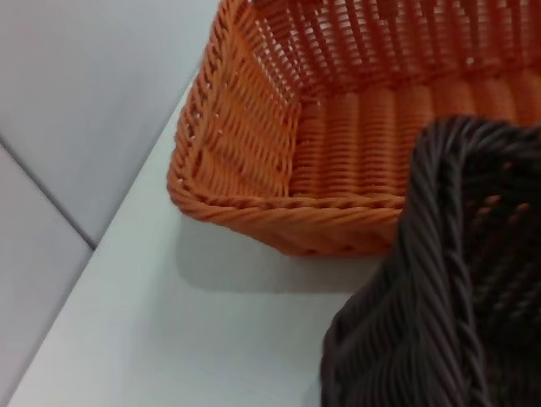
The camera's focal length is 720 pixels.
the camera and the orange basket at column 385, row 130 more than 10 inches apart?
Answer:
yes
Depth to the point at column 334, row 58, please. No need to be exact.
Answer:
about 20 inches
distance from camera to the point at column 210, row 369? No need to be exact.
Answer:
about 16 inches
I want to know how far the point at column 267, row 368 is from the camera. No need to be exact.
Answer:
about 16 inches
